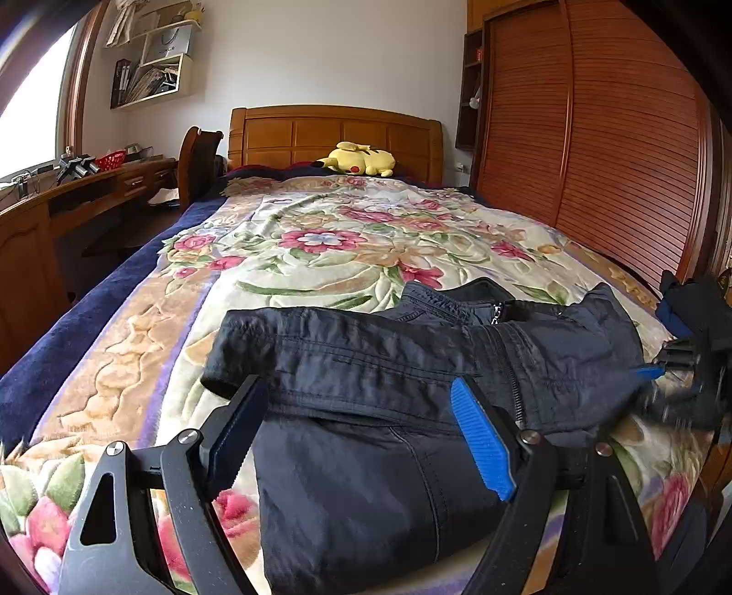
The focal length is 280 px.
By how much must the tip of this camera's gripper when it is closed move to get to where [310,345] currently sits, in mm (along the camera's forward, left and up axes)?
(102, 41, 3)

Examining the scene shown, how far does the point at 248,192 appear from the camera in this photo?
45.04 inches

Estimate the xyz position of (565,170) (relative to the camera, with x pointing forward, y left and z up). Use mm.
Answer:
(889, -895, 598)

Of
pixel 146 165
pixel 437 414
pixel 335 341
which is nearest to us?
pixel 437 414

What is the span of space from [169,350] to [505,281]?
0.592m

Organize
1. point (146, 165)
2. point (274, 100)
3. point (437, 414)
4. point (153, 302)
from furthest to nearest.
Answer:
point (274, 100), point (146, 165), point (153, 302), point (437, 414)

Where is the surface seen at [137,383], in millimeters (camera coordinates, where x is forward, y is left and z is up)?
(224, 238, -81)

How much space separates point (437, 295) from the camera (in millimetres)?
383

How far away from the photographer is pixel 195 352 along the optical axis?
281 millimetres

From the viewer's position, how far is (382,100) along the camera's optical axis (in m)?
1.533

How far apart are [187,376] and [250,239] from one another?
0.444m

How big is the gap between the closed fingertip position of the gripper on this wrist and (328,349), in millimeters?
104

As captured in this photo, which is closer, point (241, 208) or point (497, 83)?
point (241, 208)

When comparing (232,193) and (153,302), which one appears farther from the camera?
(232,193)

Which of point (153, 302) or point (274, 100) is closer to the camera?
point (153, 302)

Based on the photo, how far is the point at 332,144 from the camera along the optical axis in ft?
5.093

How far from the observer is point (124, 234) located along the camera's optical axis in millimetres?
875

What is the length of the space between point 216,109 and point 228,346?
190.7 cm

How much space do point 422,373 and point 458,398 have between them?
11.9cm

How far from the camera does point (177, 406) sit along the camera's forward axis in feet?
0.701

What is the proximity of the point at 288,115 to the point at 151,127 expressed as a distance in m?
1.001

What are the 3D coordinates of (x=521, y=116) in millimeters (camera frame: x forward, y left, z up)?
(1050, -846, 1005)

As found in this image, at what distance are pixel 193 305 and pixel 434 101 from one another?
81.02 inches

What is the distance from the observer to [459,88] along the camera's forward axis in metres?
1.540

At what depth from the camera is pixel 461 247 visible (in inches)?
26.70

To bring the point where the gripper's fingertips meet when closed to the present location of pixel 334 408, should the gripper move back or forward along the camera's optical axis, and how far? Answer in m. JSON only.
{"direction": "forward", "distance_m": 0.069}

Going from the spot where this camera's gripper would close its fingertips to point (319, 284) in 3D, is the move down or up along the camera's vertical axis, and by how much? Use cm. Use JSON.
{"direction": "up", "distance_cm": 7.0}
